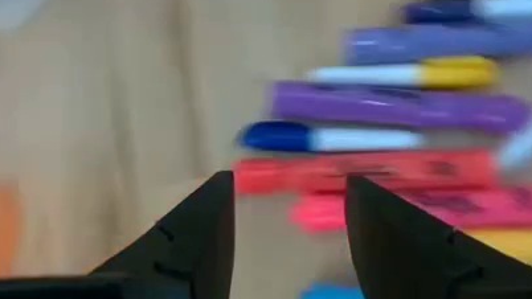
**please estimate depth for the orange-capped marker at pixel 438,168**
about 186 millimeters

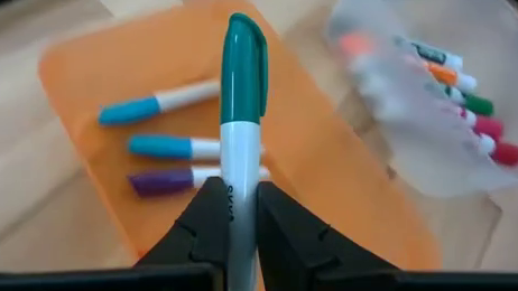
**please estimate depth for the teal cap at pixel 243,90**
about 105 millimeters

